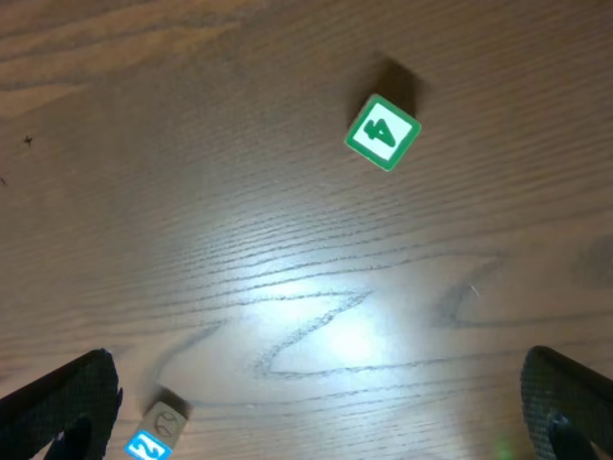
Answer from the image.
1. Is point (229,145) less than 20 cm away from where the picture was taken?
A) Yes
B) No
B
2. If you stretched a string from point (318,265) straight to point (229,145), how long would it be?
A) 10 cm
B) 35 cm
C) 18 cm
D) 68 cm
A
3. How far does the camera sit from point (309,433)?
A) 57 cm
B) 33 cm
B
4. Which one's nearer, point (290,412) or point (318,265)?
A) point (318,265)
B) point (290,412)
A
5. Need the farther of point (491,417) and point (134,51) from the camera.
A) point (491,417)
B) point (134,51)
A
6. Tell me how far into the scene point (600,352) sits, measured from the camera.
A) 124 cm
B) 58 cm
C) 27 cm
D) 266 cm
C
